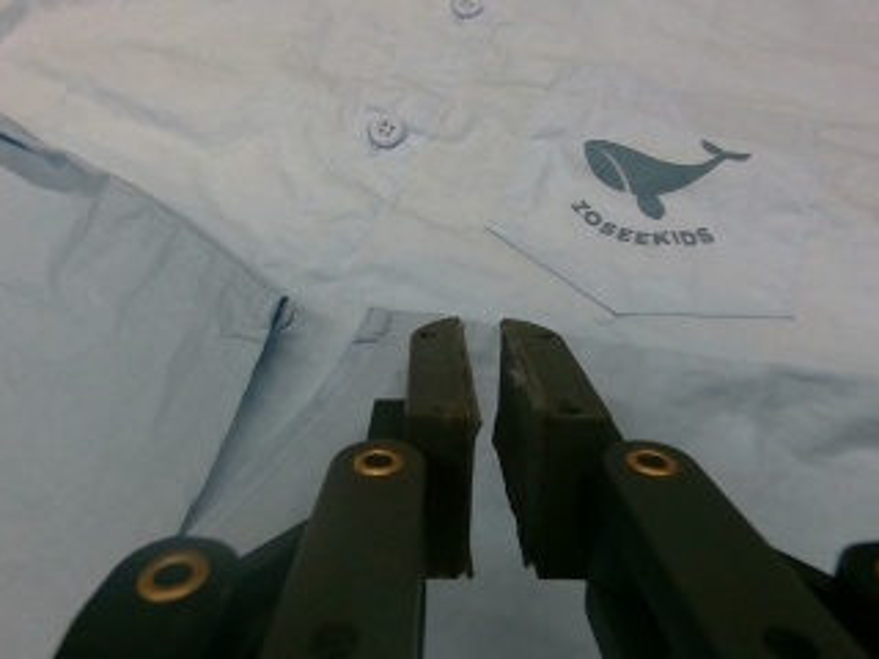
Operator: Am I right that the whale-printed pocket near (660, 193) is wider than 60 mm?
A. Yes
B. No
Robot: A
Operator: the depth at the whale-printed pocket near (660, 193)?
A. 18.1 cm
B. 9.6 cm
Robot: A
